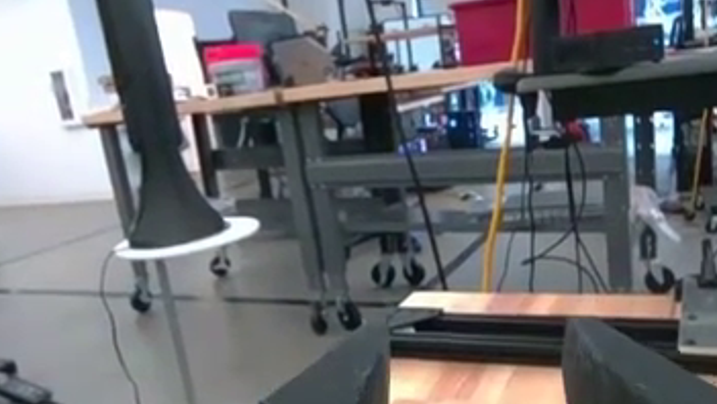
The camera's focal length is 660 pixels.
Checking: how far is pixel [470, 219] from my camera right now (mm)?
approximately 2449 millimeters
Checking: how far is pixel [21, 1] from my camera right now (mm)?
approximately 5348 millimeters
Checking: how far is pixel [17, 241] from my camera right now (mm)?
approximately 4914 millimeters
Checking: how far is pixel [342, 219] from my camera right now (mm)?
approximately 2716 millimeters
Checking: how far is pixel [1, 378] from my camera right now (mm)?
approximately 2584 millimeters
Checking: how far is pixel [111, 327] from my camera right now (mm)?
approximately 3107 millimeters
